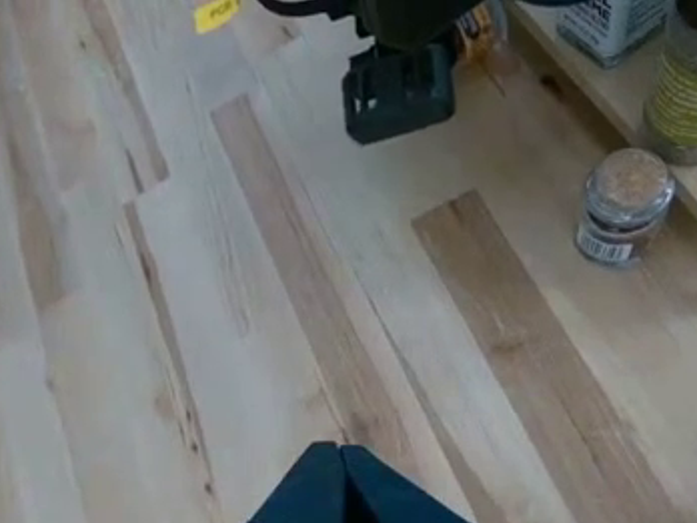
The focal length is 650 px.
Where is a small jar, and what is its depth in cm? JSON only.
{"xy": [629, 195], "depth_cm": 30.3}
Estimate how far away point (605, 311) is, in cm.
34.6
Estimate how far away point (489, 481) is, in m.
0.341
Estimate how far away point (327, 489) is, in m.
0.086
